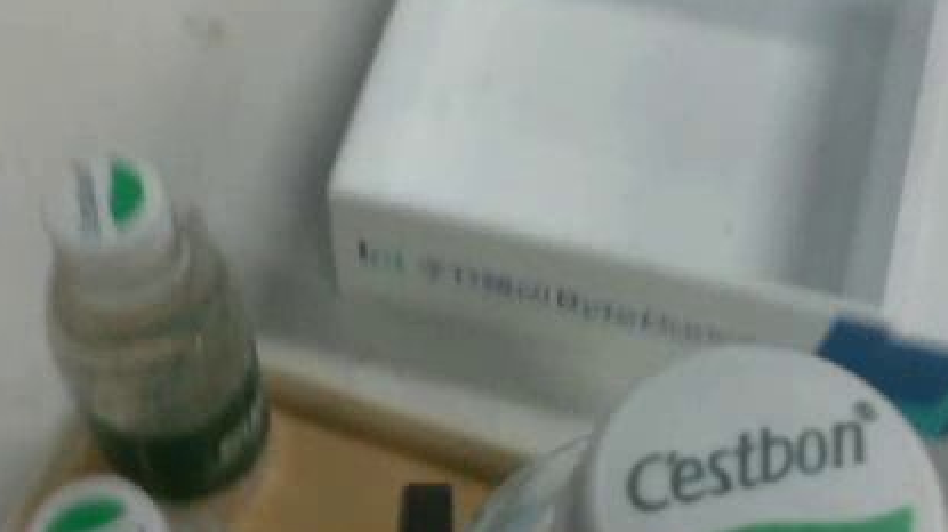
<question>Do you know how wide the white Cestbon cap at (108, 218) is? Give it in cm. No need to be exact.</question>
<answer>about 3 centimeters</answer>
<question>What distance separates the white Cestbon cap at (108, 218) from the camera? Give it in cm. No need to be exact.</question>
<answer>about 36 centimeters</answer>
